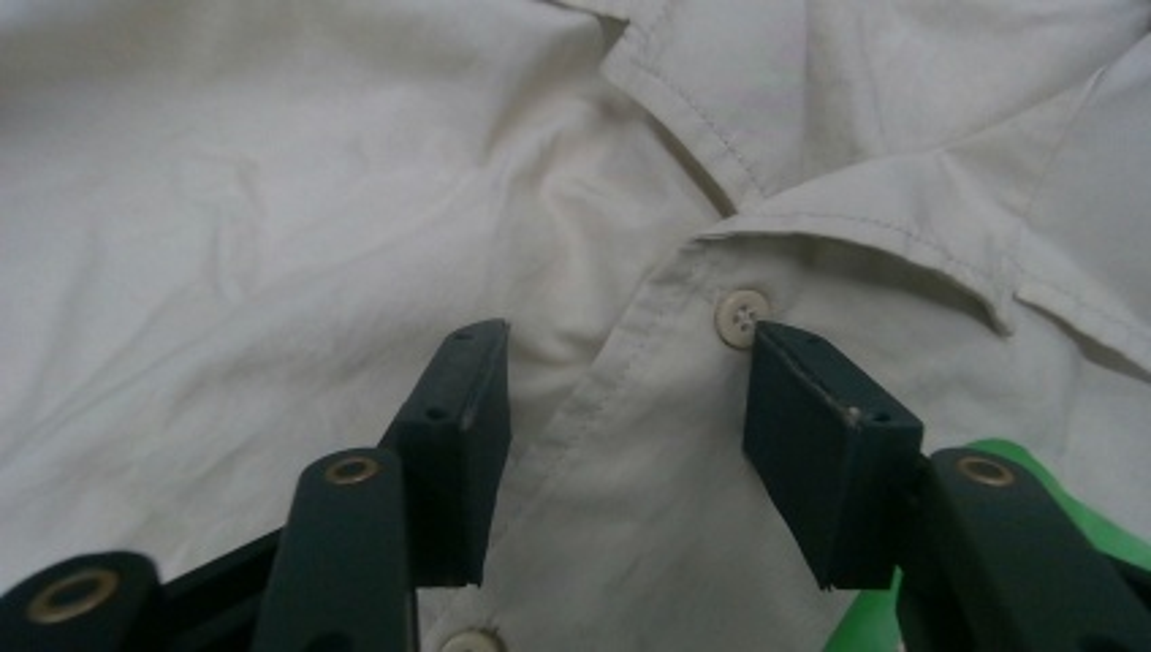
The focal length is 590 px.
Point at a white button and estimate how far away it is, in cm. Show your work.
Position in the image: (745, 308)
Opposite edges: (726, 340), (752, 292)
Size in pixels = sqrt((752 - 726)^2 + (340 - 292)^2) = 55 px
Physical size: about 1.1 cm
Distance = focal length * physical size / size in pixels = 590 * 1.1 / 55 = 11.8 cm
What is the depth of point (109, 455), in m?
0.11
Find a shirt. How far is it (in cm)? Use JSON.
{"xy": [313, 183], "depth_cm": 13.8}
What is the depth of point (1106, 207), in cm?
12.1
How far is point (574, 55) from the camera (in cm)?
13.6
